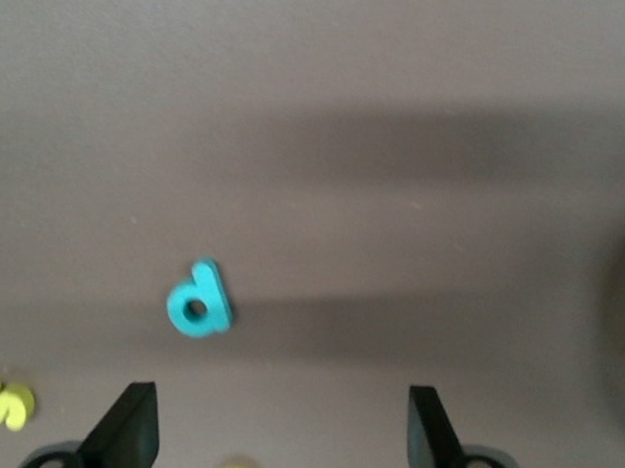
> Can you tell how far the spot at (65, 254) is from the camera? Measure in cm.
23.2 cm
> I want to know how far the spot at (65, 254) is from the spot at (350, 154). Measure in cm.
12.7 cm
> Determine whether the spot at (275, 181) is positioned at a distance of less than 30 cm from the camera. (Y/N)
Y
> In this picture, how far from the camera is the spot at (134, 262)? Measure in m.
0.233 m
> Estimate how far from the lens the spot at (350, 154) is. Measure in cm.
21.6 cm
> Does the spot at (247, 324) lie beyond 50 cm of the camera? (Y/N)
N
